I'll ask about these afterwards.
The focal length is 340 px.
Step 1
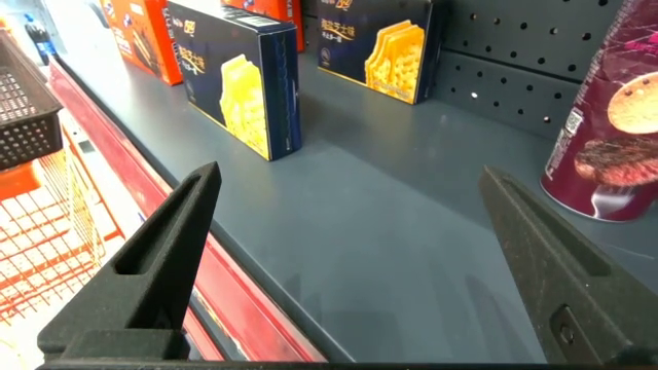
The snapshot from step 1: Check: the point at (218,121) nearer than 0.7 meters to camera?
yes
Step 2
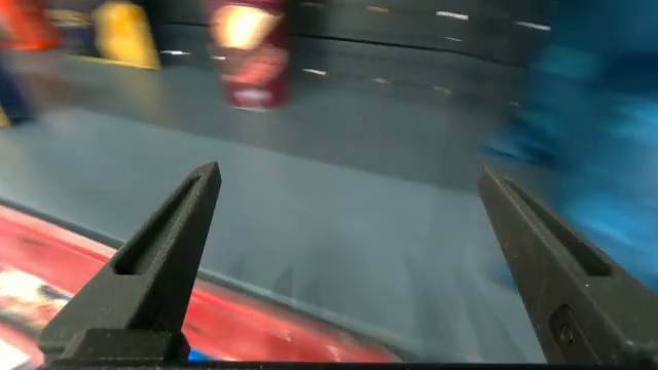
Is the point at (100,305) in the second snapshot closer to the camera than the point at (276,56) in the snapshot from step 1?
yes
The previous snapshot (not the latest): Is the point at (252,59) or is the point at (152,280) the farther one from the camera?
the point at (252,59)
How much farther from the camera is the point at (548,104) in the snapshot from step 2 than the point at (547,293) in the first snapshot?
0.164 meters
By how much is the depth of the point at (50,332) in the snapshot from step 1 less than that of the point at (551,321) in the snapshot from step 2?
0.022 meters
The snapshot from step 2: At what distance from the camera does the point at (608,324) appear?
approximately 0.066 meters
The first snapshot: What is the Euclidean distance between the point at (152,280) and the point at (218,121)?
approximately 0.274 meters
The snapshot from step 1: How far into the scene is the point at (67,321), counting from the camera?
approximately 0.063 meters
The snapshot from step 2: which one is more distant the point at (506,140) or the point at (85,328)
the point at (506,140)
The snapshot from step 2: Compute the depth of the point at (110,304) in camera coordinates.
approximately 0.067 meters
